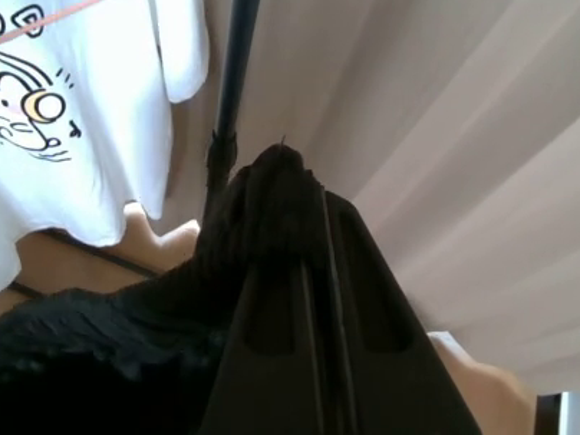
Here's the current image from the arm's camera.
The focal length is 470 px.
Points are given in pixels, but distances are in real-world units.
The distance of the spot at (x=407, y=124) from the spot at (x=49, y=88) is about 445 millimetres.
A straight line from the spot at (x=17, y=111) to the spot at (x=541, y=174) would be 671 millimetres long.
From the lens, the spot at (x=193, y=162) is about 936 millimetres away.
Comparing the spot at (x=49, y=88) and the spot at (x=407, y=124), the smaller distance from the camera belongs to the spot at (x=49, y=88).
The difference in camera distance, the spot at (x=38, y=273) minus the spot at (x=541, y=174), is 515 millimetres.
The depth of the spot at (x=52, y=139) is 601 millimetres.
